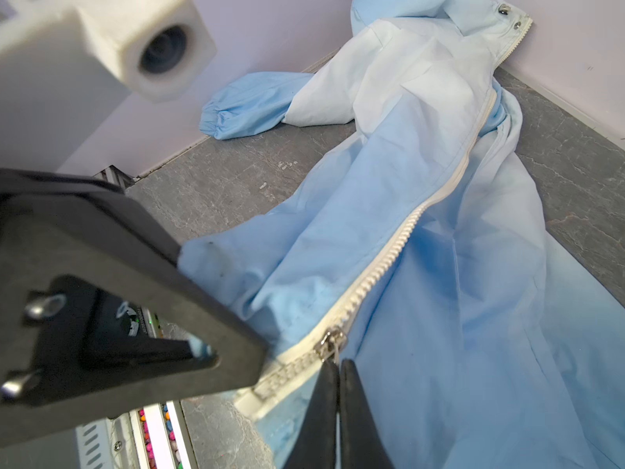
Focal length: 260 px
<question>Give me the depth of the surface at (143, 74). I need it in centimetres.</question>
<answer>8.9 cm</answer>
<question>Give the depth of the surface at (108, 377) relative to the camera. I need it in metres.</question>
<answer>0.092 m</answer>
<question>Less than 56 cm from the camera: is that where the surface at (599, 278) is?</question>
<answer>yes</answer>
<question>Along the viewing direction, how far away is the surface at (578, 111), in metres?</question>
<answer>0.378 m</answer>
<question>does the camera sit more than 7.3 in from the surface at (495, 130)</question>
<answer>yes</answer>
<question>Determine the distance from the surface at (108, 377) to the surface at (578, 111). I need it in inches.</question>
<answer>24.2 in</answer>
